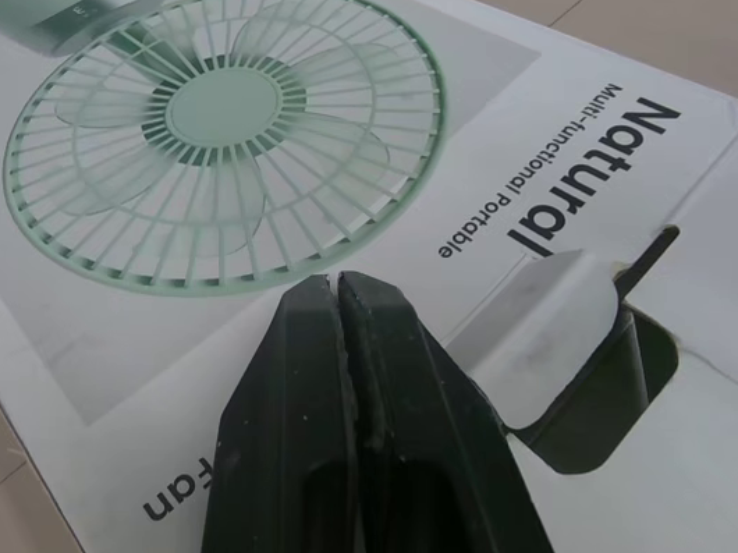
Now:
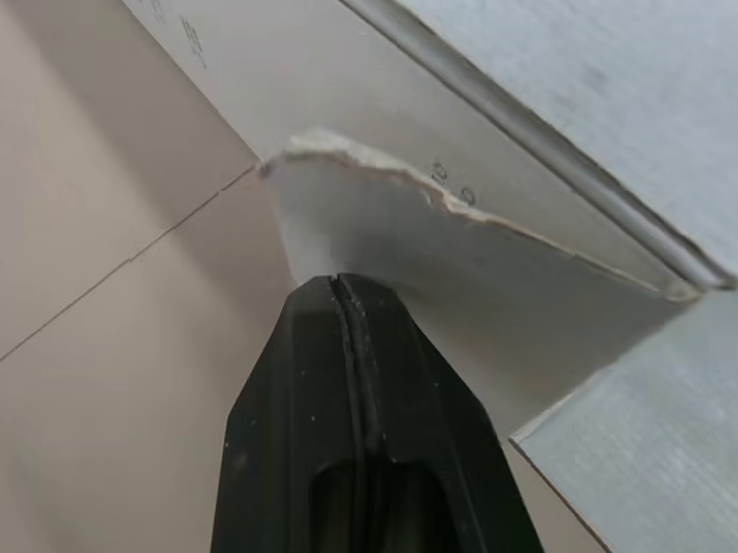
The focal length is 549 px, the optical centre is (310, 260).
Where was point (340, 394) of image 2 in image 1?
on the gripper
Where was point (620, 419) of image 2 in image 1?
out of view
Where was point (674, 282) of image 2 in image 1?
out of view
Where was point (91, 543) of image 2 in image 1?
out of view
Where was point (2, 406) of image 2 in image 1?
out of view
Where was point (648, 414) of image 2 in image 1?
out of view
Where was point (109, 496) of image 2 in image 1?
out of view
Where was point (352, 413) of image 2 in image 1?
on the gripper
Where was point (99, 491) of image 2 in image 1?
out of view
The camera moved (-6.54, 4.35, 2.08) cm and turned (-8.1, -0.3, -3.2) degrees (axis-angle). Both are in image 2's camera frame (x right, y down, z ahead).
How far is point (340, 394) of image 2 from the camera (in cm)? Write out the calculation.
In image 1: it moves with the camera, so can't triangulate
Depth ≈ 6.5 cm
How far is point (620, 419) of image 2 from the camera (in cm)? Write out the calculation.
In image 1: out of view, so can't triangulate
Depth ≈ 12.1 cm
